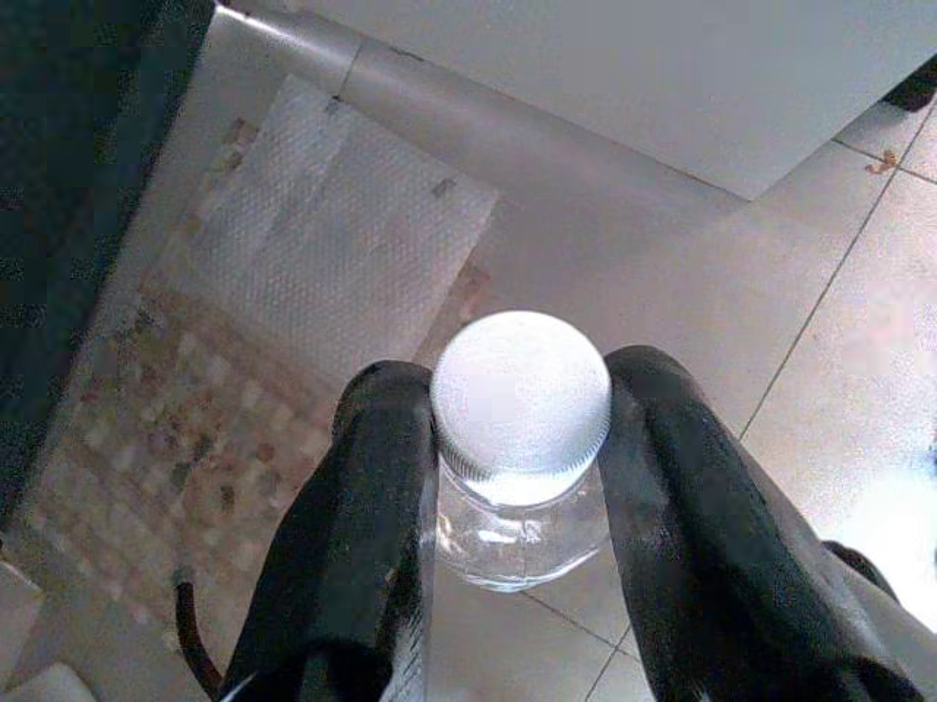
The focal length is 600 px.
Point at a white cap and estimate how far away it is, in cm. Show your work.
Pixel: (521, 383)
Endpoints: (520, 312), (520, 505)
Size in pixels = 505 - 312 = 193 px
Physical size ≈ 3.0 cm
Depth = focal length * physical size / size in pixels = 600 * 3.0 / 193 = 9.3 cm
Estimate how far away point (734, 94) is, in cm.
44.9
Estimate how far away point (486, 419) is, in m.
0.09
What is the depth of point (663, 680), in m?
0.07
